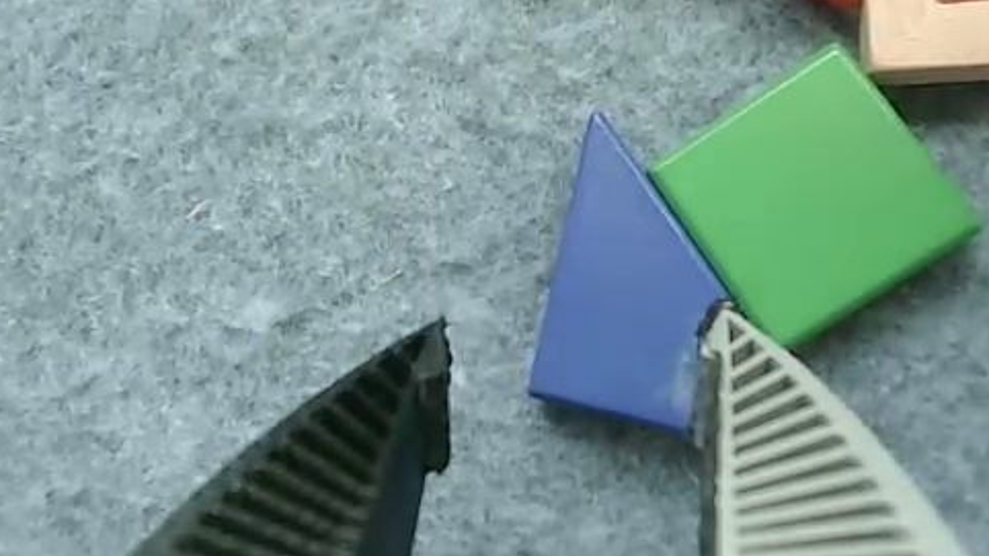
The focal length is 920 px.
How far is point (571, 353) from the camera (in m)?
0.142
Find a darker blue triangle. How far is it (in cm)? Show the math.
Location: (622, 286)
Edges: (557, 253), (727, 295)
Size in pixels = sqrt((727 - 557)^2 + (295 - 253)^2) = 175 px
True size: about 2.6 cm
Depth = focal length * true size / size in pixels = 920 * 2.6 / 175 = 13.7 cm
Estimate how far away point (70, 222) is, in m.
0.180
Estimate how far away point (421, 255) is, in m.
0.161
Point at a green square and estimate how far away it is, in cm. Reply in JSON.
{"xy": [809, 200], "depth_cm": 13.7}
